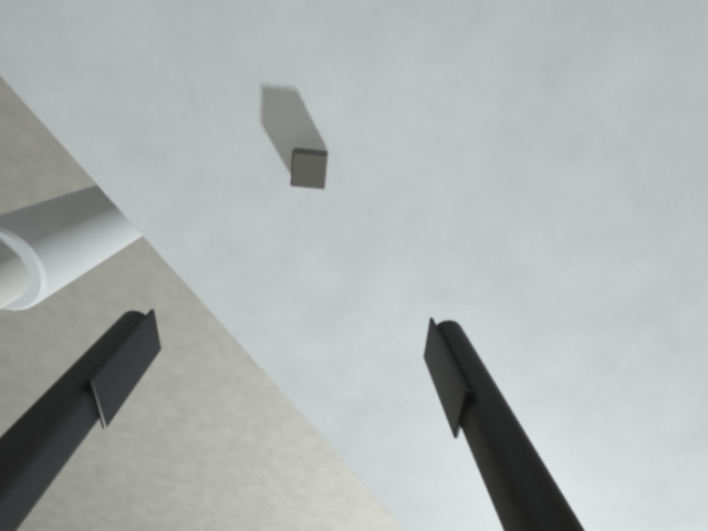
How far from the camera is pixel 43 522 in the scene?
5.730 ft

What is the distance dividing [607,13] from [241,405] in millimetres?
1575

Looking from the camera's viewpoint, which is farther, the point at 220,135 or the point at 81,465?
the point at 81,465

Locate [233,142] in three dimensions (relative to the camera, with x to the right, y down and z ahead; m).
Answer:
(-0.104, -0.105, 0.300)

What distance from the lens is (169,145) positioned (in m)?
0.298

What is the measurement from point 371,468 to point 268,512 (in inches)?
66.14

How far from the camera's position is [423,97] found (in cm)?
29.5

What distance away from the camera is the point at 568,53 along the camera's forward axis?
0.289m

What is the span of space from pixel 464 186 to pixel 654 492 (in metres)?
0.489

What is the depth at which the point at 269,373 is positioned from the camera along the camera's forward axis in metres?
0.397

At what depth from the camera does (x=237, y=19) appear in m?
0.266

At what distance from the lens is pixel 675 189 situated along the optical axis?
1.103 feet

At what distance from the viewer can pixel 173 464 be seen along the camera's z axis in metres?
1.607

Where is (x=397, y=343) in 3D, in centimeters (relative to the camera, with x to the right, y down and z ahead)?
(4.4, 8.3, 38.8)

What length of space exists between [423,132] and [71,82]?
289mm

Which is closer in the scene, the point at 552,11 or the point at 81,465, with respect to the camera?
the point at 552,11

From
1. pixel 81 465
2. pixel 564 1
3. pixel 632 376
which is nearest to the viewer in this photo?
pixel 564 1
